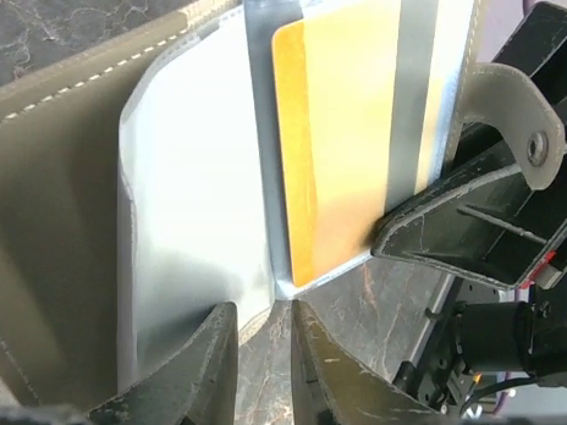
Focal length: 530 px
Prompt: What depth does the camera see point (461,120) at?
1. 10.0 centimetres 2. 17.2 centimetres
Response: 2.

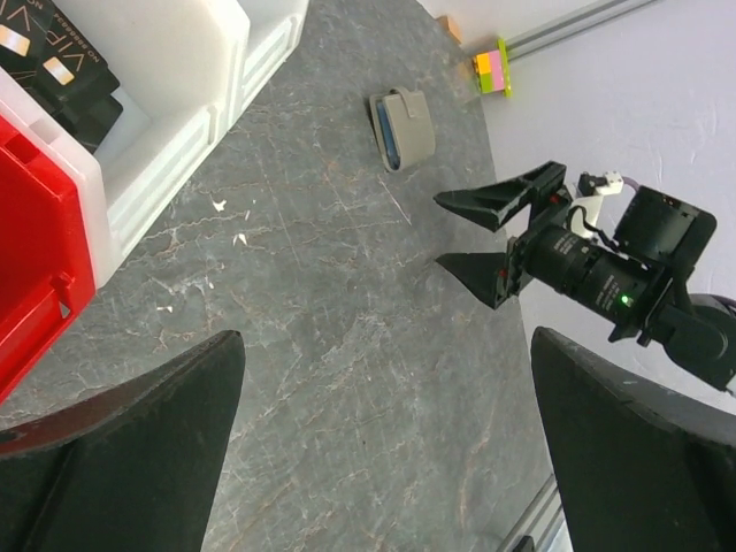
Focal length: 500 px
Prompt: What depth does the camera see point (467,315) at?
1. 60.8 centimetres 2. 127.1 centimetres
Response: 1.

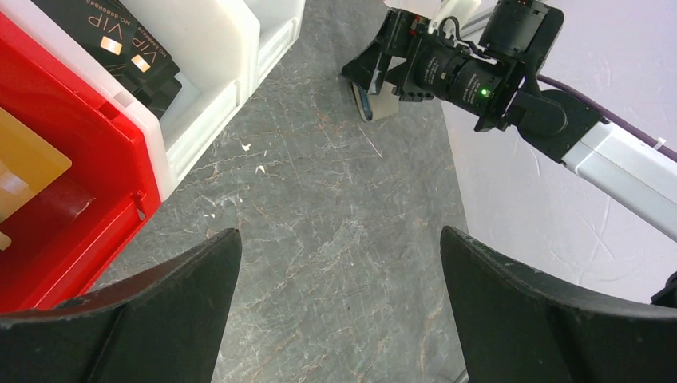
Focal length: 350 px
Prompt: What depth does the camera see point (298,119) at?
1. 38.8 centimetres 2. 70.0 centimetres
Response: 1.

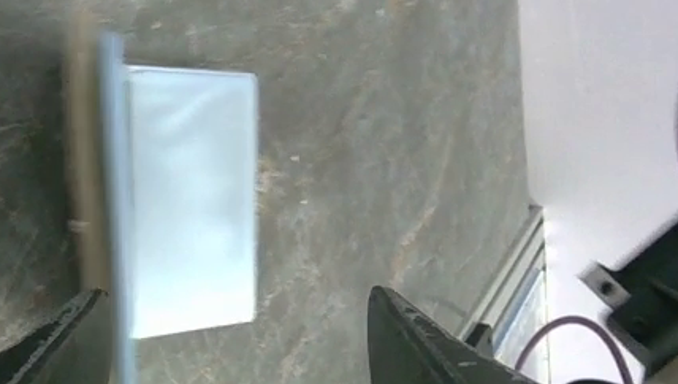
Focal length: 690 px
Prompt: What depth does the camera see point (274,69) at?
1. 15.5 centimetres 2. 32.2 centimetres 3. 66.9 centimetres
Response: 2.

